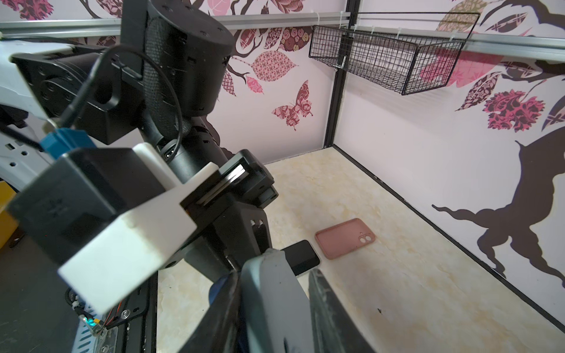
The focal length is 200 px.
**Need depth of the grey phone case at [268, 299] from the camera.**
About 0.090 metres.

